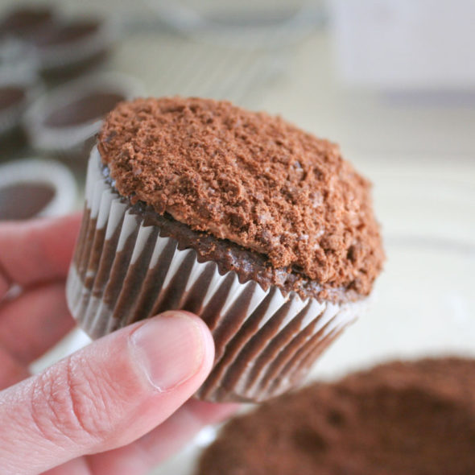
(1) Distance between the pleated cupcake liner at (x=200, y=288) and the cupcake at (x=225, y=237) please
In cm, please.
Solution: Roughly 1.3 cm
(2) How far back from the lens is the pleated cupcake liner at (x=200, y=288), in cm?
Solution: Roughly 17.6 cm
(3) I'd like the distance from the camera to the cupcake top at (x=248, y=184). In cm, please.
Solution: Roughly 17.4 cm
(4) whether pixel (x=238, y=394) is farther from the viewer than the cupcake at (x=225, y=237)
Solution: Yep
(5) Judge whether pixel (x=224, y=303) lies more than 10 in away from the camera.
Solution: Nope
